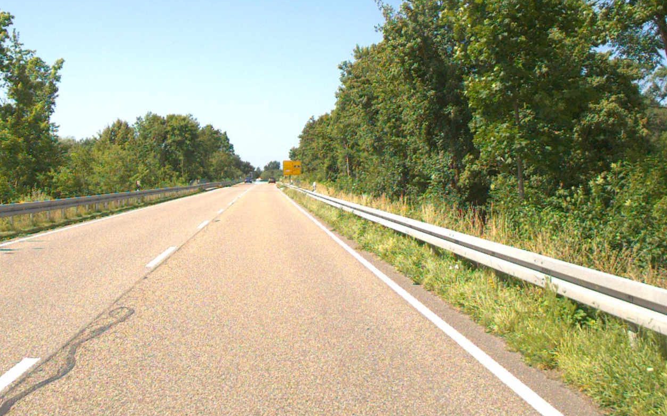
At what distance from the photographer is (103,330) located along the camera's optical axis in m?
8.60

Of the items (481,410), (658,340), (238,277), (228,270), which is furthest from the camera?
(228,270)

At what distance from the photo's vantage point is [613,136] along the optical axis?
2763 centimetres

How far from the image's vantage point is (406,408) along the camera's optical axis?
5793 millimetres

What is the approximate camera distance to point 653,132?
26904 mm

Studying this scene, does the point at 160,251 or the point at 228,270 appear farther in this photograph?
the point at 160,251

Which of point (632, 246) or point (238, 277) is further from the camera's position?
point (632, 246)

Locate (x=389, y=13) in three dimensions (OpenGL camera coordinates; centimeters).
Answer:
(199, 658, -3049)

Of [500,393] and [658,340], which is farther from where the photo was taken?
[658,340]

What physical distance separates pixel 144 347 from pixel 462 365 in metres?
2.85

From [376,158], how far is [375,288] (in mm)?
34915

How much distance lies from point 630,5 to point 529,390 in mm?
8975

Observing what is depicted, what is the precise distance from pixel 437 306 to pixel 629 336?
12.6 ft

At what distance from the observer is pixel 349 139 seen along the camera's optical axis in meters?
65.9

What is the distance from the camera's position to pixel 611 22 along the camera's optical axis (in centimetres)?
1474

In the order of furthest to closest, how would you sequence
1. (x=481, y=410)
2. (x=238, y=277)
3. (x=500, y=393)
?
(x=238, y=277) → (x=500, y=393) → (x=481, y=410)

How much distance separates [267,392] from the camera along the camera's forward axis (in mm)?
6240

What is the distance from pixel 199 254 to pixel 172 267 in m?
2.62

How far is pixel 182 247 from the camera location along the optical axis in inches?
730

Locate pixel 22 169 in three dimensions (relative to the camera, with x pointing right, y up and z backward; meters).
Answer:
(-16.86, 1.97, -45.70)

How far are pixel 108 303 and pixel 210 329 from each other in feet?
7.08

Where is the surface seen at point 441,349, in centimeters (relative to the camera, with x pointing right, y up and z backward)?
(98, -123, -798)

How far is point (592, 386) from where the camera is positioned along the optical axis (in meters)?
6.31
